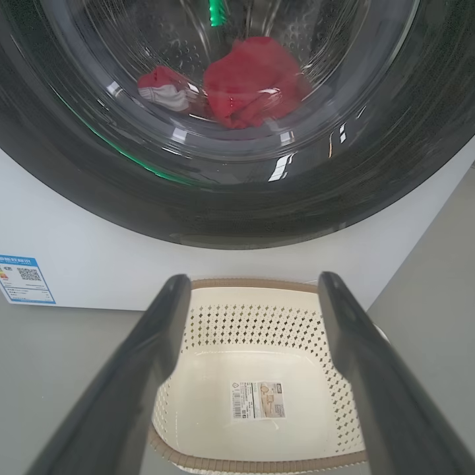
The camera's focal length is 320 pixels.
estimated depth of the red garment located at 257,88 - 37.6 cm
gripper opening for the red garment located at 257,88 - 11.0 cm
